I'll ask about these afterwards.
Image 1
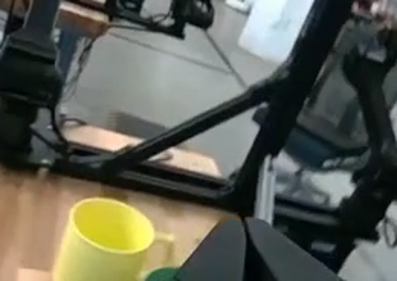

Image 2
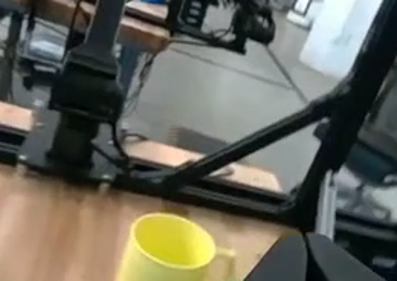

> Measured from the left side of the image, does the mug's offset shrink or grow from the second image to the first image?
shrink
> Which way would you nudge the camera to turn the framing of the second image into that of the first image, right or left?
right
